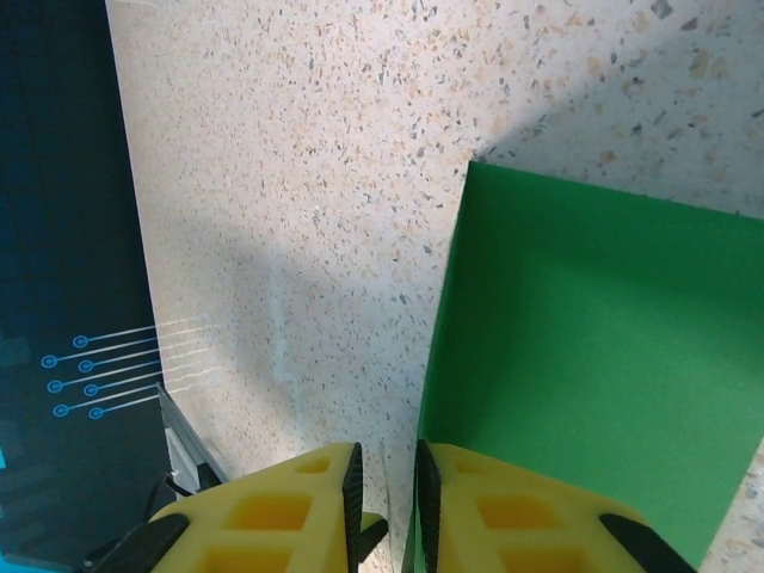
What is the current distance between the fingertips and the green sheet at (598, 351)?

66 millimeters from the fingertips.

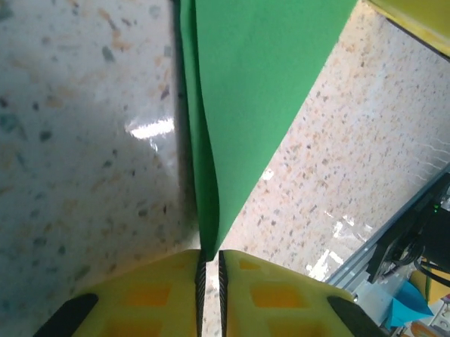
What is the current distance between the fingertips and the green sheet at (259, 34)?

69 millimeters from the fingertips.

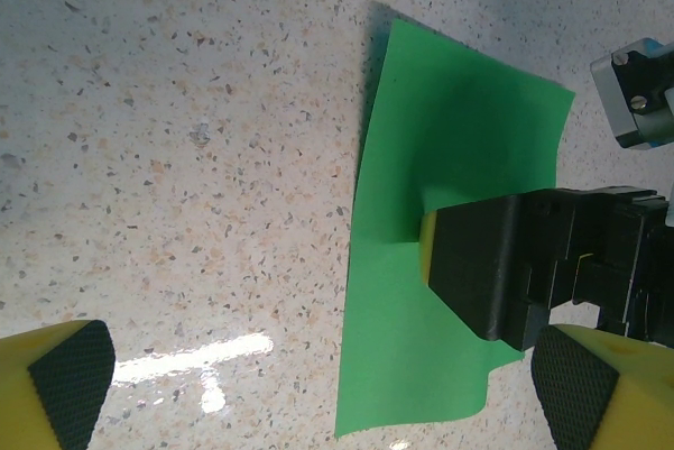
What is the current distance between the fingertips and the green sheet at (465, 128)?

187 millimeters from the fingertips.

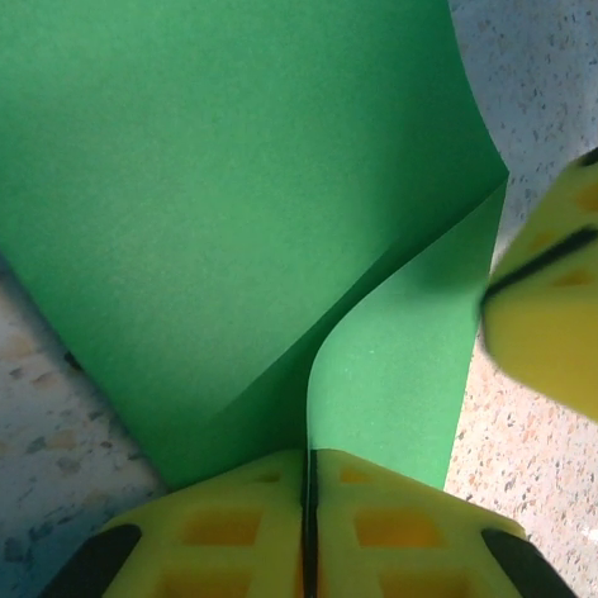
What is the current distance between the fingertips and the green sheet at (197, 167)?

59 millimeters from the fingertips.

